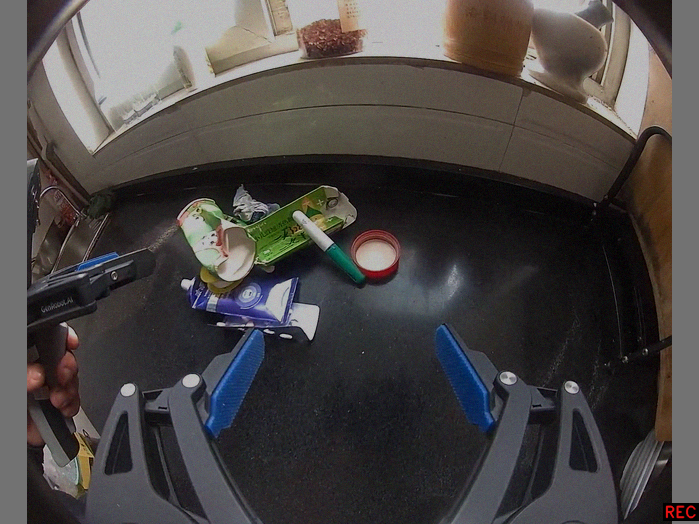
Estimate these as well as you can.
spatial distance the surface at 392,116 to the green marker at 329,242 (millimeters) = 159
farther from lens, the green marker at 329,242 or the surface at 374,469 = green marker at 329,242
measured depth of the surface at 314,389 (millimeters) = 208
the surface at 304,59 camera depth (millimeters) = 199
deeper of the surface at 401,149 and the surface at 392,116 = surface at 401,149
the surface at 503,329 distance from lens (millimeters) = 213
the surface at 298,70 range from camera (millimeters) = 203
